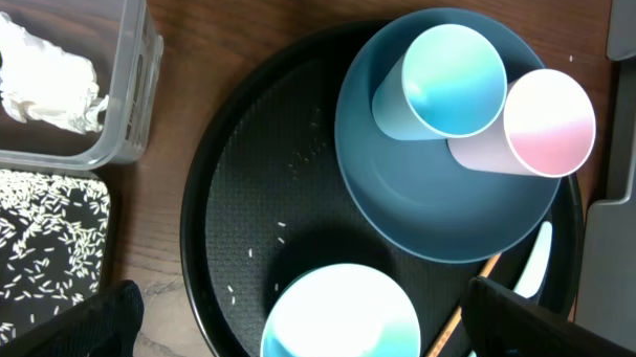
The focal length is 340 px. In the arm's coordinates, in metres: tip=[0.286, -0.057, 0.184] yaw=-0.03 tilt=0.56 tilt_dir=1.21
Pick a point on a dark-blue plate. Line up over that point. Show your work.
Dark-blue plate: pixel (455, 213)
Going straight down, the gripper lands at: (255, 232)
Gap right in the image ≈ 0.176 m
Gap up in the image ≈ 0.016 m
Image right, in the arm's axes = (cos(yaw), sin(yaw)) = (cos(-0.03), sin(-0.03)) = (1.000, -0.030)
Image up, in the arm's axes = (-sin(yaw), cos(yaw)) = (0.030, 1.000)
Move = gap right * image right + gap up * image up = 0.176 * (1.000, -0.030) + 0.016 * (0.030, 1.000) = (0.176, 0.011) m
Target = tip + move = (0.286, -0.057) + (0.176, 0.011) = (0.462, -0.046) m
Length of the move = sqrt(0.176^2 + 0.011^2) = 0.176 m
Already lined up (within 0.02 m)? 0.176 >= 0.02, so no
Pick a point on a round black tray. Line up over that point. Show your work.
Round black tray: pixel (264, 182)
Going straight down, the gripper lands at: (255, 232)
Gap right in the image ≈ 0.006 m
Gap up in the image ≈ 0.041 m
Image right, in the arm's axes = (cos(yaw), sin(yaw)) = (cos(-0.03), sin(-0.03)) = (1.000, -0.030)
Image up, in the arm's axes = (-sin(yaw), cos(yaw)) = (0.030, 1.000)
Move = gap right * image right + gap up * image up = 0.006 * (1.000, -0.030) + 0.041 * (0.030, 1.000) = (0.007, 0.041) m
Target = tip + move = (0.286, -0.057) + (0.007, 0.041) = (0.293, -0.016) m
Length of the move = sqrt(0.007^2 + 0.041^2) = 0.042 m
Already lined up (within 0.02 m)? 0.042 >= 0.02, so no
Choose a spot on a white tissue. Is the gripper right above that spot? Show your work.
White tissue: pixel (47, 75)
Going straight down, the gripper lands at: (255, 232)
Gap right in the image ≈ -0.148 m
Gap up in the image ≈ 0.112 m
Image right, in the arm's axes = (cos(yaw), sin(yaw)) = (cos(-0.03), sin(-0.03)) = (1.000, -0.030)
Image up, in the arm's axes = (-sin(yaw), cos(yaw)) = (0.030, 1.000)
Move = gap right * image right + gap up * image up = -0.148 * (1.000, -0.030) + 0.112 * (0.030, 1.000) = (-0.145, 0.116) m
Target = tip + move = (0.286, -0.057) + (-0.145, 0.116) = (0.141, 0.059) m
Length of the move = sqrt((-0.145)^2 + 0.116^2) = 0.186 m
Lined up (within 0.02 m)? 0.186 >= 0.02, so no
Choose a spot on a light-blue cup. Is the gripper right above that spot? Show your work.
Light-blue cup: pixel (439, 97)
Going straight down, the gripper lands at: (255, 232)
Gap right in the image ≈ 0.143 m
Gap up in the image ≈ 0.111 m
Image right, in the arm's axes = (cos(yaw), sin(yaw)) = (cos(-0.03), sin(-0.03)) = (1.000, -0.030)
Image up, in the arm's axes = (-sin(yaw), cos(yaw)) = (0.030, 1.000)
Move = gap right * image right + gap up * image up = 0.143 * (1.000, -0.030) + 0.111 * (0.030, 1.000) = (0.146, 0.107) m
Target = tip + move = (0.286, -0.057) + (0.146, 0.107) = (0.432, 0.050) m
Length of the move = sqrt(0.146^2 + 0.107^2) = 0.181 m
Lined up (within 0.02 m)? 0.181 >= 0.02, so no
